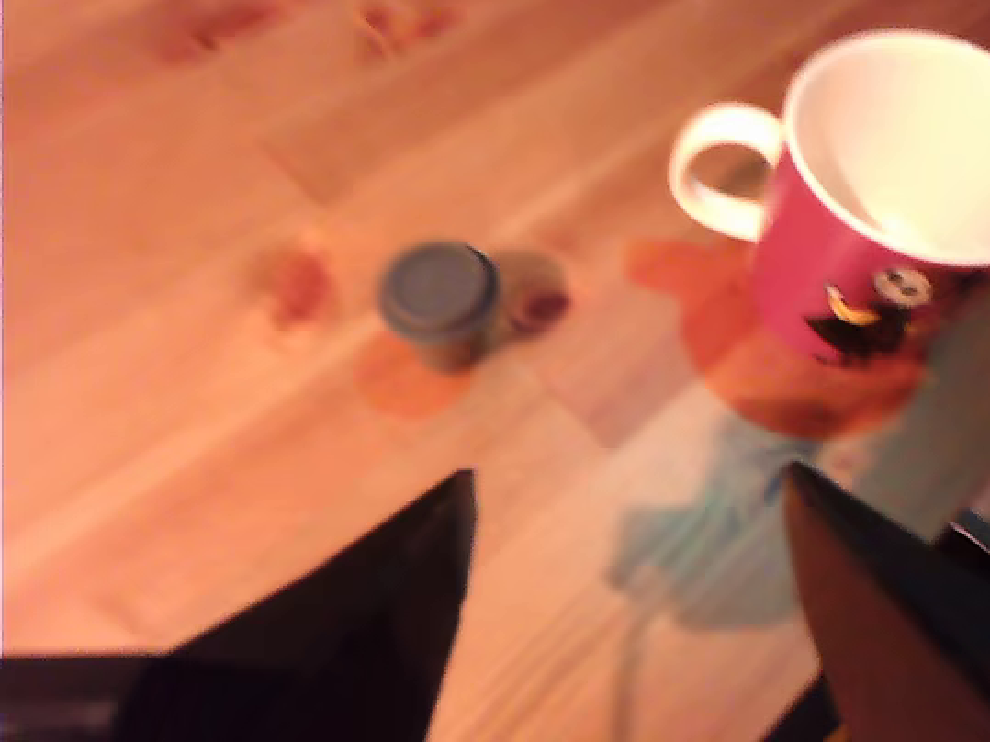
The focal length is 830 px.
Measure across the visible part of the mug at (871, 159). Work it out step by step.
True span ≈ 8.0 cm
Edge pixels: (802, 64), (969, 293)
Span in pixels = √((969 - 802)² + (293 - 64)²) = 283 px
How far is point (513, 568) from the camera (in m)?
0.247
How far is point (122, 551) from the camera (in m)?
0.241
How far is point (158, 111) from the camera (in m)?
0.320
